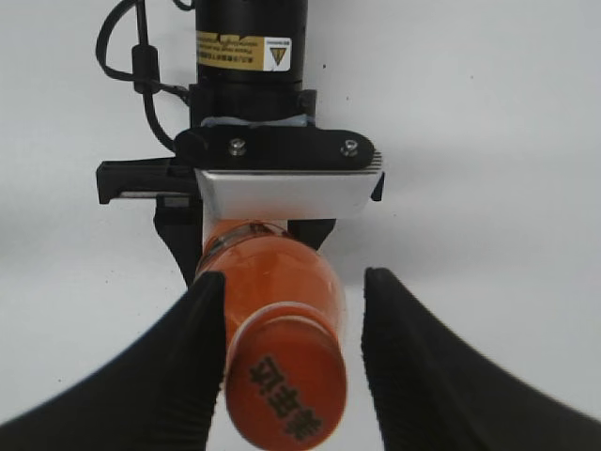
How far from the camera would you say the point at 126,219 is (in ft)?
1.091

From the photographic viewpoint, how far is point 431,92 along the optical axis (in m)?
0.370

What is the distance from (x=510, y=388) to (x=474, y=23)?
0.367 m

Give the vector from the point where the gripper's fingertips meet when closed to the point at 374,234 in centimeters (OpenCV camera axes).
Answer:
(5.8, -0.5, 24.3)

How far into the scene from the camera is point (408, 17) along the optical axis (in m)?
0.366

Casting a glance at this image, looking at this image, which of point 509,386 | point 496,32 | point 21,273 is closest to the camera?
point 509,386

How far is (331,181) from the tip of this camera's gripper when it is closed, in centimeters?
6.1

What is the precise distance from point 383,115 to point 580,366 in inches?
10.57

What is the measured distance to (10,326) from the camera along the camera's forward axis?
1.056 ft

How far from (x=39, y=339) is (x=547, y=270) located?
39.4 cm

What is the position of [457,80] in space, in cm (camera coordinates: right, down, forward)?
(12.5, -10.3, 37.3)

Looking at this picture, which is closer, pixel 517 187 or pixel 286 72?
pixel 286 72

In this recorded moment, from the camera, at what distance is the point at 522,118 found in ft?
1.251

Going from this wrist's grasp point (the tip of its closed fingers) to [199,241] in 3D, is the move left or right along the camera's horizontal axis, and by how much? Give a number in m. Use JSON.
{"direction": "left", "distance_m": 0.056}

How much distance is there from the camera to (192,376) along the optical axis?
8.4 centimetres

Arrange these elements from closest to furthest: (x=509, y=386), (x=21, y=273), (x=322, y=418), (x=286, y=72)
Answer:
(x=509, y=386)
(x=322, y=418)
(x=286, y=72)
(x=21, y=273)

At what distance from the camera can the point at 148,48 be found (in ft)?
0.869

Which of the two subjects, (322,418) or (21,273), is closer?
(322,418)

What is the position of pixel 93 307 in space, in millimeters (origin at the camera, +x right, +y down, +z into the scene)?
(-149, 70, 330)

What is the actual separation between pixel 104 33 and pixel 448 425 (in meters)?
0.268

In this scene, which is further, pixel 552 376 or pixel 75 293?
pixel 552 376

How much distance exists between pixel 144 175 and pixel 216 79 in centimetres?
6.8

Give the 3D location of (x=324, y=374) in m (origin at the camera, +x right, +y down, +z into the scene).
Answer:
(0.005, 0.037, 0.103)

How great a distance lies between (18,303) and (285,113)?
24.5cm

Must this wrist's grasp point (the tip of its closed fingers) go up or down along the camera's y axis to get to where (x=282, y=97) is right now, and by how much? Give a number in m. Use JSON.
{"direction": "up", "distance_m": 0.077}

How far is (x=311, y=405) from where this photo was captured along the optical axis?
10.2cm

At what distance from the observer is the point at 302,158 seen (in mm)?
169
